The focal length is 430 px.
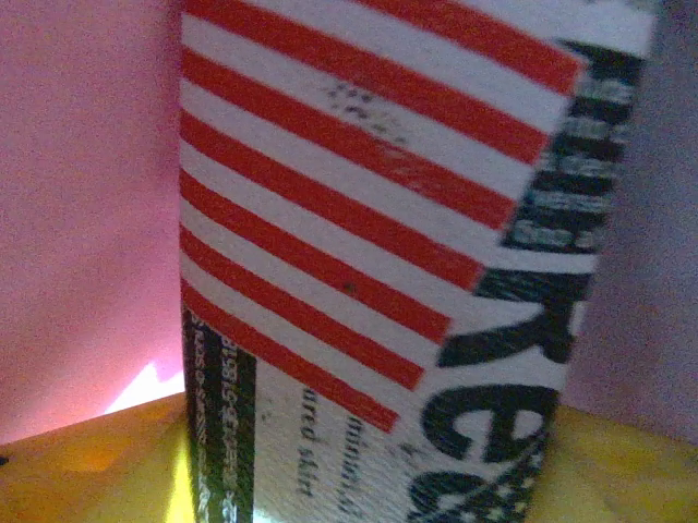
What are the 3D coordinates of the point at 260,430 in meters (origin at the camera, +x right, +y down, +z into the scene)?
(-0.015, 0.029, 0.074)

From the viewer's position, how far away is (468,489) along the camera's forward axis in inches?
2.64

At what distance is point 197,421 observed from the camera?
0.078 metres

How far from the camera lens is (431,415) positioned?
2.52 inches

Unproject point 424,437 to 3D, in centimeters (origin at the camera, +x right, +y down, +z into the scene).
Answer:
(1.2, 2.7, 6.5)

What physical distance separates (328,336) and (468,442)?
0.027 metres

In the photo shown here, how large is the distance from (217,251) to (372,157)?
0.029 metres

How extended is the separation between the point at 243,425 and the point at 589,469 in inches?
2.16

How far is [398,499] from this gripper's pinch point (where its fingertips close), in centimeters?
2.6

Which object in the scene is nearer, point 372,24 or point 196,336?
point 372,24

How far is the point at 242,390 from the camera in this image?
0.073 m

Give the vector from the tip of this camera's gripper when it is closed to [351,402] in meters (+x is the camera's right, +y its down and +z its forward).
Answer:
(-0.001, -0.012, -0.027)

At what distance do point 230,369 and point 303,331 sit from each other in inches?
0.66

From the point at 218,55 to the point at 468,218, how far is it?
3.9 centimetres

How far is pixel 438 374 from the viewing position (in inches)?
2.43

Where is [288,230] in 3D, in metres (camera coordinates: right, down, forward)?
(-0.008, -0.004, 0.061)

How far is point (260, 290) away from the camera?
0.215 ft

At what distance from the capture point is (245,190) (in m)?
0.061

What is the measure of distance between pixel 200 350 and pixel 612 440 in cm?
7.1

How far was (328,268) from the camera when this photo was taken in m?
0.061

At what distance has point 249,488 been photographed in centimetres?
7.9

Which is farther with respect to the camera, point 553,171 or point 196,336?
point 196,336

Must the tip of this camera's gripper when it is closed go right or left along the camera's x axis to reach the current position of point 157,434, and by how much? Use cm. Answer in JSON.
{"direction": "left", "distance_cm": 3.4}
